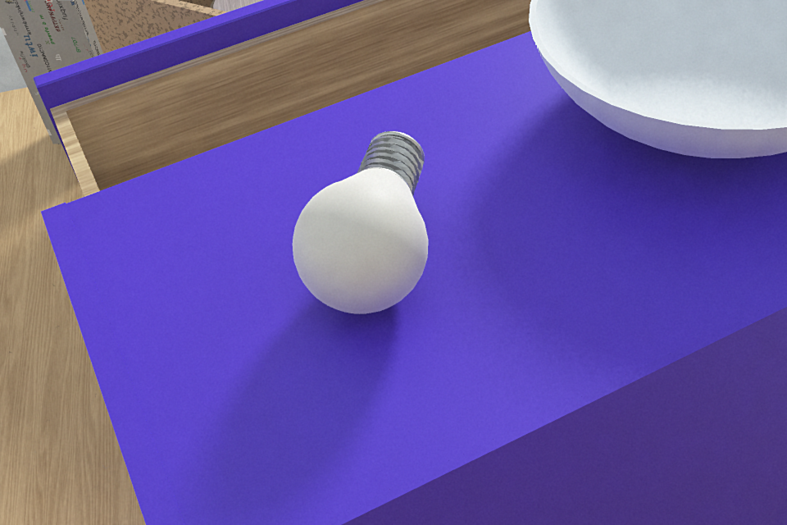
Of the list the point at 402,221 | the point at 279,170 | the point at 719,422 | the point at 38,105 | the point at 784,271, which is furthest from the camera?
the point at 38,105

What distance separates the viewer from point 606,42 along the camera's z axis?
1.590ft

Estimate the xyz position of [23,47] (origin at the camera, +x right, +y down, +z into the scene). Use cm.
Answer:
(-36.9, -21.4, 95.3)

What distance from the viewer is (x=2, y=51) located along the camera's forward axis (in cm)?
147.7

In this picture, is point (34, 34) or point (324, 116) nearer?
point (324, 116)

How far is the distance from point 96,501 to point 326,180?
0.400 metres

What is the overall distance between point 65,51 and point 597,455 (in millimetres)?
752

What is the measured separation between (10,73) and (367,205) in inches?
52.07

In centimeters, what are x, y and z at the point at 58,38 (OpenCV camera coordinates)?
(-32.8, -21.9, 93.5)

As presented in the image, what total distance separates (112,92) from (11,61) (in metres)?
1.034

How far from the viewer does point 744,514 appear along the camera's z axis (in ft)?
1.630

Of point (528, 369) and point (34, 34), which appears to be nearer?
point (528, 369)

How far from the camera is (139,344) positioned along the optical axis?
39.0cm

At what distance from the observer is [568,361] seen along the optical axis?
362 millimetres

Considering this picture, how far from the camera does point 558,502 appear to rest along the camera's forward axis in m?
0.389

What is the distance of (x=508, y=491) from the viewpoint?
363 mm

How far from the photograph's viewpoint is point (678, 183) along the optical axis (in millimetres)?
424
